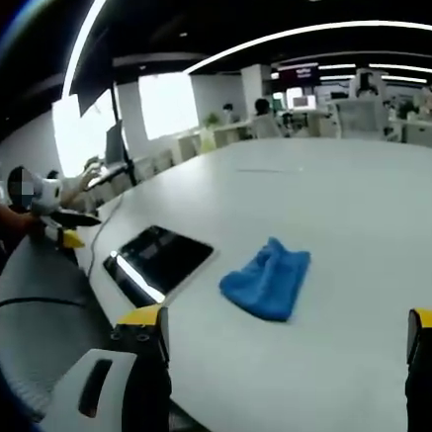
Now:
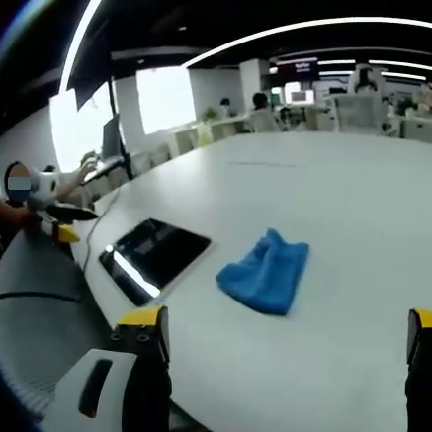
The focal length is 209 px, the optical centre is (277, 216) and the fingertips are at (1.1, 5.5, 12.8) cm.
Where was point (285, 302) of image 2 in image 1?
[286, 308]
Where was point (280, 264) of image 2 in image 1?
[281, 272]
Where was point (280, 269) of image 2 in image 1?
[281, 277]
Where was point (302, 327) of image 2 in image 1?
[304, 333]
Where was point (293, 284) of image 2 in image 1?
[293, 291]
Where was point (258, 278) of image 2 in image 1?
[259, 285]
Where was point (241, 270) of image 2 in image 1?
[243, 277]
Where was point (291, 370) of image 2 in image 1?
[291, 374]
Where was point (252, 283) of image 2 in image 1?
[254, 290]
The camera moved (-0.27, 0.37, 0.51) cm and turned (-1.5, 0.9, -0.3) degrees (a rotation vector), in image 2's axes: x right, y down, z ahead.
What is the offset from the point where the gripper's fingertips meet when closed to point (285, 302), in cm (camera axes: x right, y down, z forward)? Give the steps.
In image 1: (286, 308)
Lens distortion: small
Without the rotation = (286, 308) rotated by (1.5, -0.9, 0.3) degrees = (282, 302)
Disparity in x = 282 − 285 = -3 px, too small to triangulate
Depth ≈ 19.7 cm
Right of the camera ≈ 0.7 cm
Down from the camera ≈ 8.6 cm
From the fingertips = (right, down, depth) − fingertips = (0.7, 8.6, 19.7) − (1.1, 5.5, 12.8) = (-0.4, 3.1, 6.9) cm
Would the fingertips close on that exact spot? no
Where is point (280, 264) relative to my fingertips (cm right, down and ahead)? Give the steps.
In image 1: (281, 272)
Lens distortion: small
Without the rotation = (281, 272) rotated by (1.5, -0.9, 0.3) degrees = (277, 266)
Disparity in x = 277 − 280 = -3 px, too small to triangulate
Depth ≈ 24.6 cm
Right of the camera = (x − centre x) × depth ÷ focal length = (280 − 277) × 24.6 ÷ 209 = 0.4 cm
Down from the camera = (y − centre y) × depth ÷ focal length = (264 − 216) × 24.6 ÷ 209 = 5.6 cm
From the fingertips = (right, down, depth) − fingertips = (0.4, 5.6, 24.6) − (1.1, 5.5, 12.8) = (-0.7, 0.1, 11.8) cm
Would the fingertips close on that exact spot? no
